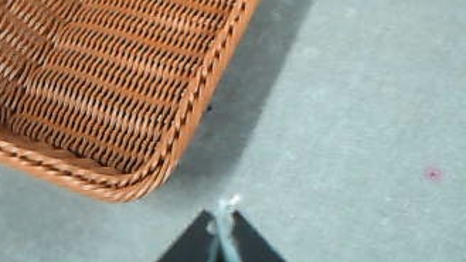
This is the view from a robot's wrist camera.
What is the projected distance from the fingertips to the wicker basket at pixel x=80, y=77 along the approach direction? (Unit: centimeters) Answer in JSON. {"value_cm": 34.0}
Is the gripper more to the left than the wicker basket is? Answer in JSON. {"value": false}
